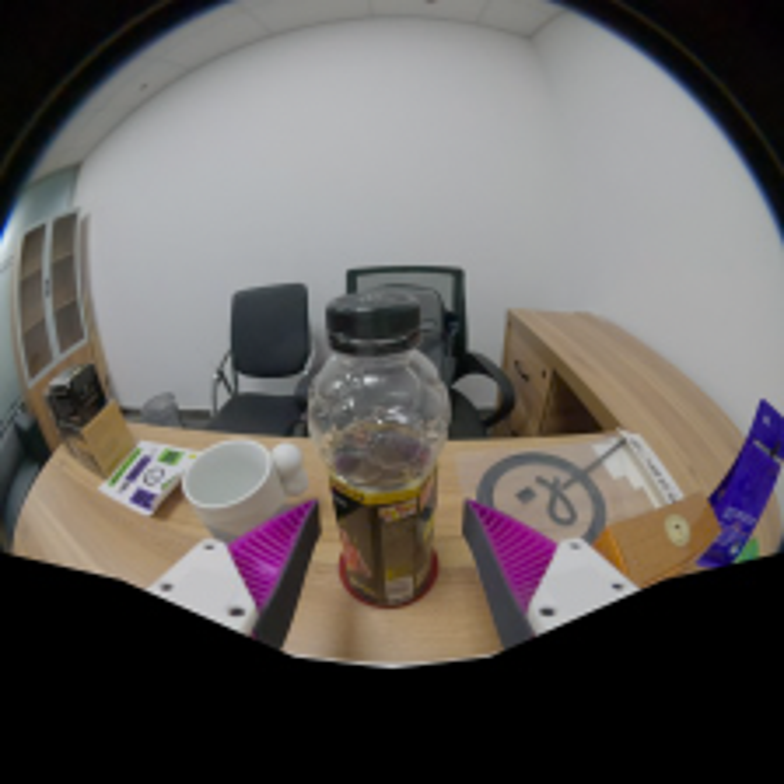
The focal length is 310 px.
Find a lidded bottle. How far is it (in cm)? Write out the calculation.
Location: (379, 456)
Edges: (320, 449), (439, 449)
Span in the image = 439 - 320 = 119 px
Actual span ~ 5.6 cm
Distance = focal length * actual span / span in the image = 310 * 5.6 / 119 = 14.6 cm
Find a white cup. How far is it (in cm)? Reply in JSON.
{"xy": [229, 477], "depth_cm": 26.9}
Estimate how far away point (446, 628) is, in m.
0.186
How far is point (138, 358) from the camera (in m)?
1.582
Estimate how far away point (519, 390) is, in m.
0.953
